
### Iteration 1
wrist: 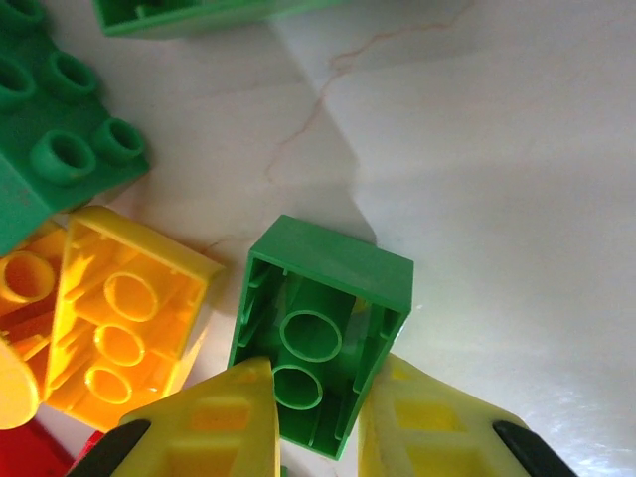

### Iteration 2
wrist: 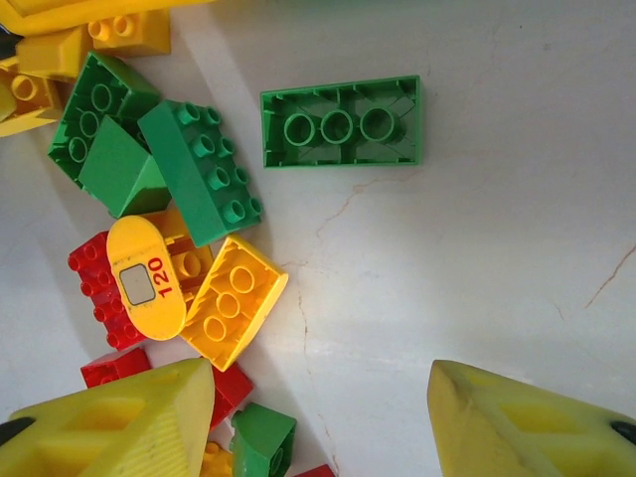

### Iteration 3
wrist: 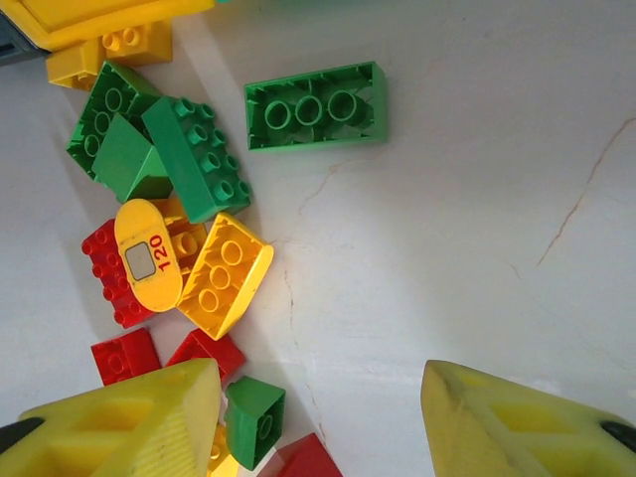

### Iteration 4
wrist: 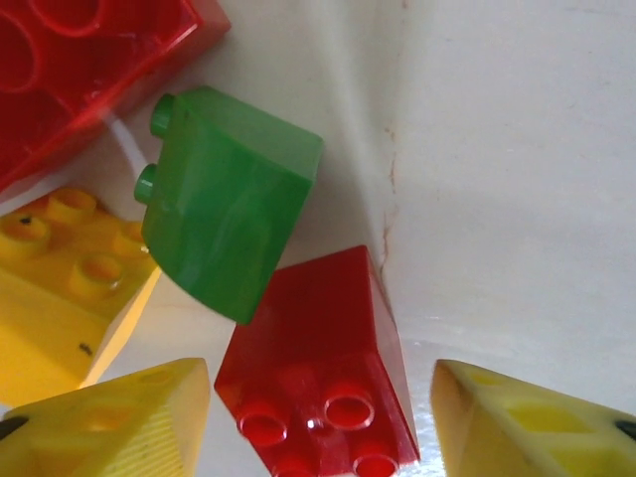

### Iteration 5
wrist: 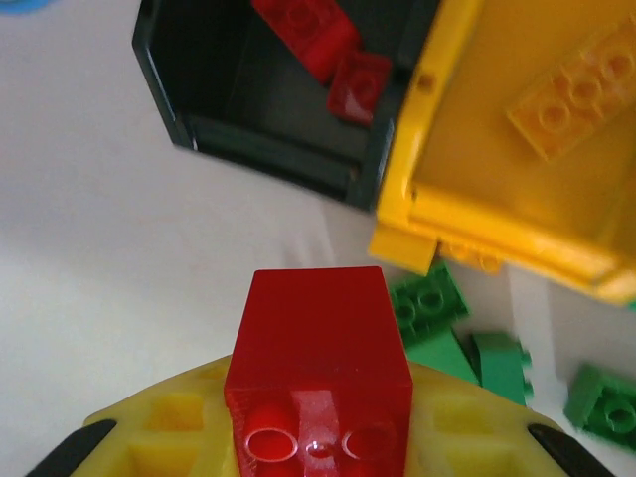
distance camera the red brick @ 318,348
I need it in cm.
7.0cm.
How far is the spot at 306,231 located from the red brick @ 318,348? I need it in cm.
17.2cm.
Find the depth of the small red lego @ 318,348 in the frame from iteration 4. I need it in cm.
7.0cm.
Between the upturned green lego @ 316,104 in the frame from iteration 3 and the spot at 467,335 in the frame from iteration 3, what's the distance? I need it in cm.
12.8cm.
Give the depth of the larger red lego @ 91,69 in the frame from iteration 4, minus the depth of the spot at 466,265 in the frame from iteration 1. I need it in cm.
-2.7cm.
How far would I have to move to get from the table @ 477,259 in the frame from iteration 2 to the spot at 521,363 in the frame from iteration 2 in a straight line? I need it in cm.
4.8cm.
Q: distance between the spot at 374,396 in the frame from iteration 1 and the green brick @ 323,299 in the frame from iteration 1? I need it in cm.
2.0cm.
